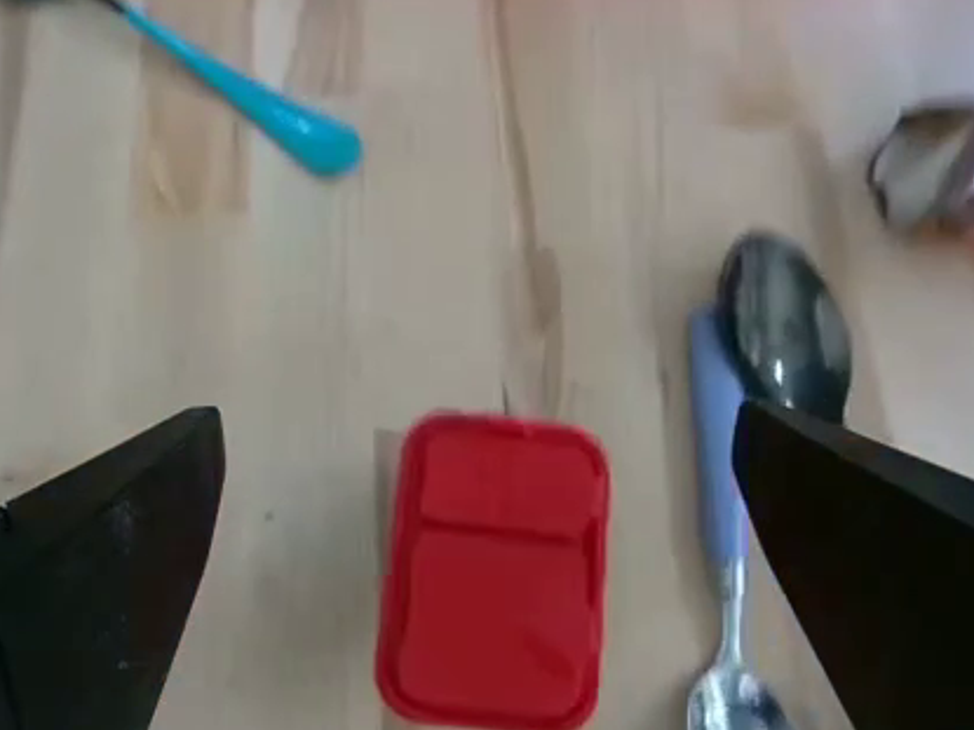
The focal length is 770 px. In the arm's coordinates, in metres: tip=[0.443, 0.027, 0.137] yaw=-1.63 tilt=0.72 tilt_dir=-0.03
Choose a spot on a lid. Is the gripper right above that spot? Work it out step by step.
Lid: at (489, 639)
Where the gripper would land: (481, 498)
Error right in the picture ≈ 0.002 m
Error up in the picture ≈ -0.029 m
Picture right, in the arm's axes = (cos(yaw), sin(yaw)) = (cos(-1.63), sin(-1.63)) = (-0.059, -0.998)
Picture up, in the arm's axes = (-sin(yaw), cos(yaw)) = (0.998, -0.059)
Move = error right × picture right + error up × picture up = 0.002 × (-0.059, -0.998) + (-0.029) × (0.998, -0.059) = (-0.029, 0.000) m
Target = tip + move = (0.443, 0.027) + (-0.029, 0.000) = (0.414, 0.027) m
Distance to move = √((-0.029)² + 0.000²) = 0.029 m
Lined up (within 0.02 m)? 0.029 ≥ 0.02, so no
